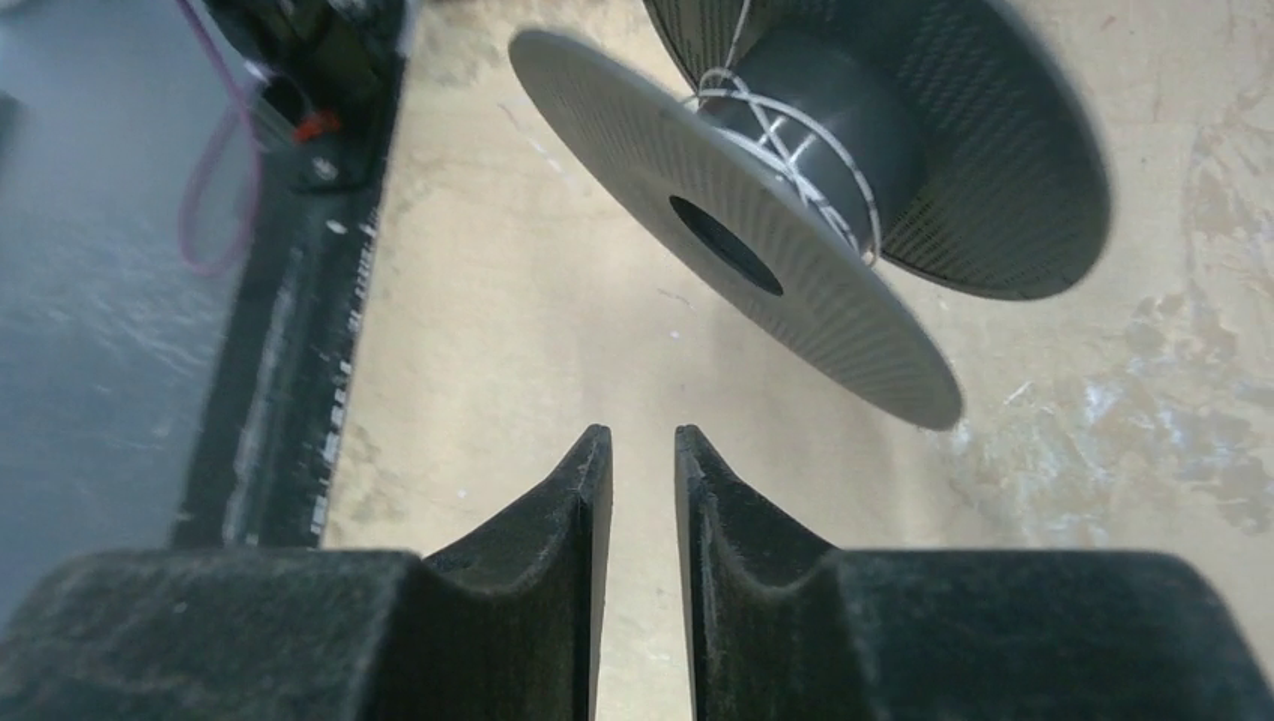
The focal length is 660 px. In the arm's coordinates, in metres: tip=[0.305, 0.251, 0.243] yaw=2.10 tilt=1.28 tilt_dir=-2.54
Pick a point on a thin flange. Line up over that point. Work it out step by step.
Thin flange: pixel (657, 153)
Spot straight below the gripper: (739, 546)
Offset right in the image ≈ 0.002 m
Offset up in the image ≈ 0.088 m
Image right, in the arm's axes = (cos(yaw), sin(yaw)) = (cos(2.10), sin(2.10)) = (-0.505, 0.863)
Image up, in the arm's axes = (-sin(yaw), cos(yaw)) = (-0.863, -0.505)
Move = offset right × image right + offset up × image up = 0.002 × (-0.505, 0.863) + 0.088 × (-0.863, -0.505) = (-0.077, -0.043) m
Goal = tip + move = (0.305, 0.251) + (-0.077, -0.043) = (0.228, 0.208) m
Distance to move = √((-0.077)² + (-0.043)²) = 0.088 m
Already lined up (within 0.02 m)? 0.088 ≥ 0.02, so no
